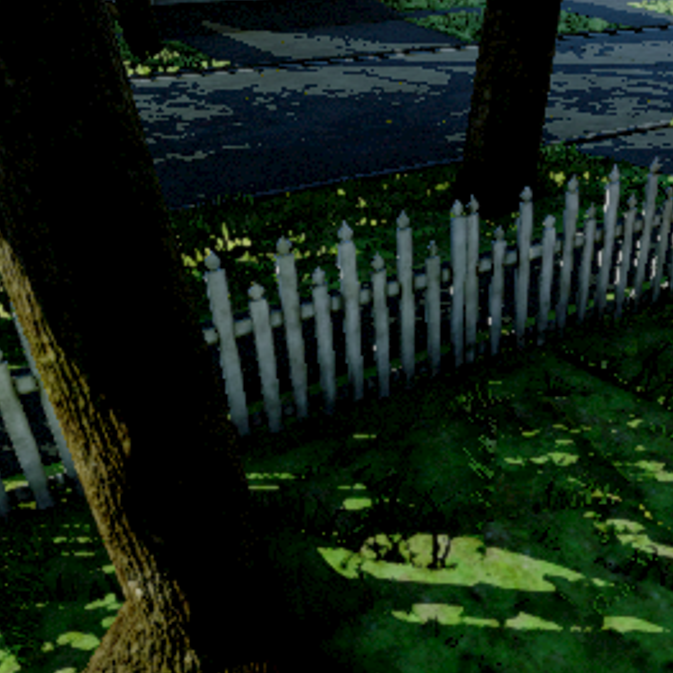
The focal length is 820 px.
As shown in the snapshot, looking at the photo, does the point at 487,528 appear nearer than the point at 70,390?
No

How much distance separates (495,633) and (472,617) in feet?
0.43

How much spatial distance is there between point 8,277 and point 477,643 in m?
2.13

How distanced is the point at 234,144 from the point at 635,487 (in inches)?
331

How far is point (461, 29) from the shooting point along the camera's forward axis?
19.2m

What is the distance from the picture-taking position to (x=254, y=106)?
13.2 m

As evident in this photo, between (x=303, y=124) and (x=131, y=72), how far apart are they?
15.2ft

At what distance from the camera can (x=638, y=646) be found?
9.97 ft

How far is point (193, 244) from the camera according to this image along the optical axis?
313 inches

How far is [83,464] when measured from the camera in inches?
100

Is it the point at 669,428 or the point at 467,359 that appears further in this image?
the point at 467,359

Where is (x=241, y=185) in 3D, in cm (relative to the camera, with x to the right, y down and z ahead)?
(-96, -158, 980)

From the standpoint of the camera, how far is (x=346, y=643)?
3.24 m

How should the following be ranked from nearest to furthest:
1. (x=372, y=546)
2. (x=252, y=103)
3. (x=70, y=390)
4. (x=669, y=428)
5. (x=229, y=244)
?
(x=70, y=390) → (x=372, y=546) → (x=669, y=428) → (x=229, y=244) → (x=252, y=103)

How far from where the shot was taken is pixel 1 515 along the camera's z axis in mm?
4303

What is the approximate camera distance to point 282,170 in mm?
10250

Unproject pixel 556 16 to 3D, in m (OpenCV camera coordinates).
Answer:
(2.09, -2.89, 7.91)

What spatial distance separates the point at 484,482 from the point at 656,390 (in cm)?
149

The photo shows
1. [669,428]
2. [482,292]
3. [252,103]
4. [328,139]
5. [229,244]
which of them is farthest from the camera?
[252,103]

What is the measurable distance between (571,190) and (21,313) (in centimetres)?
383

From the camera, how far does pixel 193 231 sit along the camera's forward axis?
318 inches

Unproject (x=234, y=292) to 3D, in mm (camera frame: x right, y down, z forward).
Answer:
(-753, -288, 6835)
